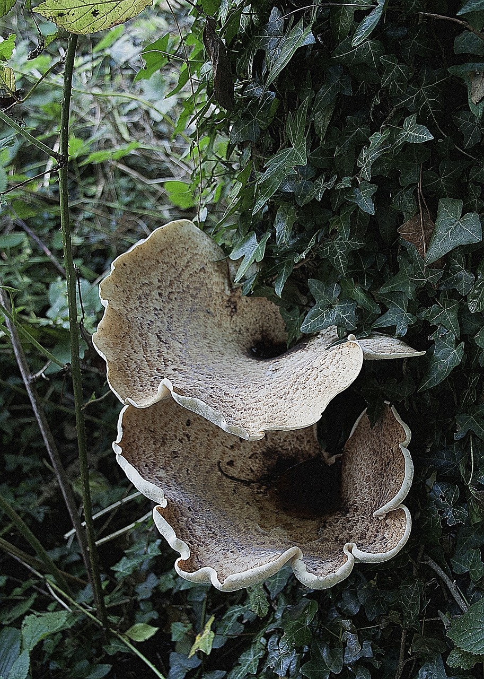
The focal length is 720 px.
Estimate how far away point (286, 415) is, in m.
0.575
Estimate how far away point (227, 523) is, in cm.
66.0
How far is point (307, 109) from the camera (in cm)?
61.8
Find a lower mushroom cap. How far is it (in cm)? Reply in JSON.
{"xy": [252, 499], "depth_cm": 70.4}
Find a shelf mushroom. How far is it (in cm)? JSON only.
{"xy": [215, 341], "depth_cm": 70.8}
